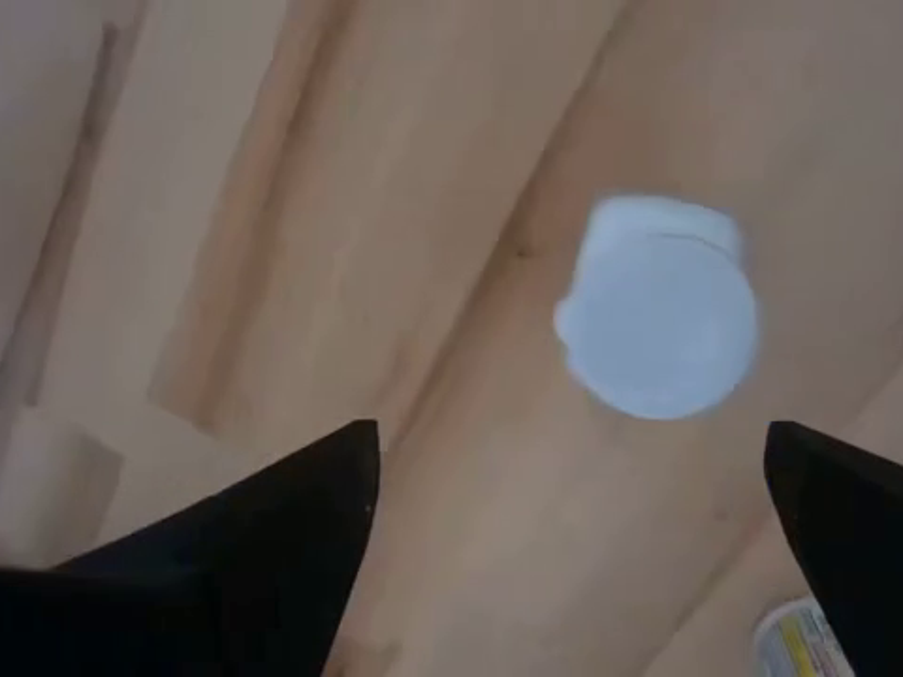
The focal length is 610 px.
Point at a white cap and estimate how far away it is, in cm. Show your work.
Location: (659, 309)
Opposite edges: (574, 280), (756, 340)
Size in pixels = √((756 - 574)² + (340 - 280)²) = 192 px
Physical size ≈ 3.9 cm
Depth = focal length · physical size / size in pixels = 610 · 3.9 / 192 = 12.4 cm
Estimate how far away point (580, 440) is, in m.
0.226
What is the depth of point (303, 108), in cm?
19.9
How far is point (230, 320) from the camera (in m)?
0.225
